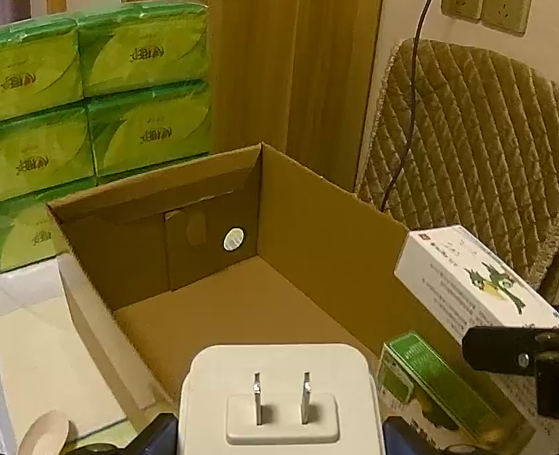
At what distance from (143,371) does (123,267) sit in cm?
21.7

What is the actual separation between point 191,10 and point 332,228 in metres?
0.264

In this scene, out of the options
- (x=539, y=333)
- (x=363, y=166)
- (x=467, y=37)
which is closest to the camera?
(x=539, y=333)

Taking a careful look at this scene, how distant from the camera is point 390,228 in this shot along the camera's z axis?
37.5cm

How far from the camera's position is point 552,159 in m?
0.651

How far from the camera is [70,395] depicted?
37.1cm

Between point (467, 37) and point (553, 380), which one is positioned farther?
point (467, 37)

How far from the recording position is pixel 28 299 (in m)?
0.462

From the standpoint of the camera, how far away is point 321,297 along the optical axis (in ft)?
1.567

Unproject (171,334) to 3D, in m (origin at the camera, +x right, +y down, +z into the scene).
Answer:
(-0.097, 0.094, 0.437)

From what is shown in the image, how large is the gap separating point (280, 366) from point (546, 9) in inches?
30.02

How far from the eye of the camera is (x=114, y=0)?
0.668m

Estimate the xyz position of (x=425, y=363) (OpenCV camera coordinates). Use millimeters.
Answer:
(106, 96, 346)

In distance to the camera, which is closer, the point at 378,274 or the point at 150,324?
the point at 378,274

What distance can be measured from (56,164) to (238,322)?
243 millimetres

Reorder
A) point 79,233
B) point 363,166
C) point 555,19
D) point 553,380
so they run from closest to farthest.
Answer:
point 553,380
point 79,233
point 555,19
point 363,166

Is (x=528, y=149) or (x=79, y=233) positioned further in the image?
(x=528, y=149)

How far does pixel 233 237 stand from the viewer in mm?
511

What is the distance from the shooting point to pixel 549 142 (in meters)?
0.653

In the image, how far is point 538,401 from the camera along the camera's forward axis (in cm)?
13.4

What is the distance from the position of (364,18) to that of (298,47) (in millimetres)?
162

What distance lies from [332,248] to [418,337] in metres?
0.115

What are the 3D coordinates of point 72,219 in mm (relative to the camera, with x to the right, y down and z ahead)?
(-167, -11, 388)
